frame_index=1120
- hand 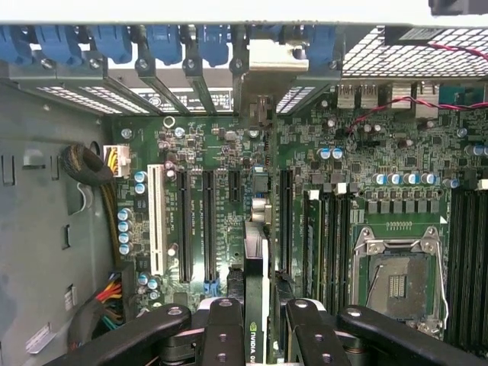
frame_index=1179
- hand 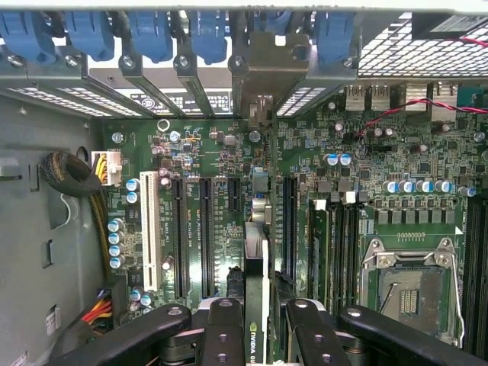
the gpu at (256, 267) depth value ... 13.6 cm
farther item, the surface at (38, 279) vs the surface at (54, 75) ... The surface at (38, 279)
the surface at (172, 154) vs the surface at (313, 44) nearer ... The surface at (313, 44)
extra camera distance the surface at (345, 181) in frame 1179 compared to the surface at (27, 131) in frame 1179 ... 7.4 cm
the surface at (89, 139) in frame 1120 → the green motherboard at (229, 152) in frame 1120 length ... 10.3 cm
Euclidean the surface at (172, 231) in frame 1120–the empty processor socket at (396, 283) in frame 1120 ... 19.3 cm
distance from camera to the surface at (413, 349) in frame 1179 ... 7.9 cm
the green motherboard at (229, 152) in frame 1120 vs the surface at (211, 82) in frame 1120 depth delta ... 9.3 cm
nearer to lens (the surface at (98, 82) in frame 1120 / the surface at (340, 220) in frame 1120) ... The surface at (98, 82) in frame 1120
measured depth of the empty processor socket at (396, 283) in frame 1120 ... 25.2 cm
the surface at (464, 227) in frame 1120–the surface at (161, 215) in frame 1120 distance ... 24.9 cm
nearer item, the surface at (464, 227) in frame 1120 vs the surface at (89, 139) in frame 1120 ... The surface at (89, 139) in frame 1120
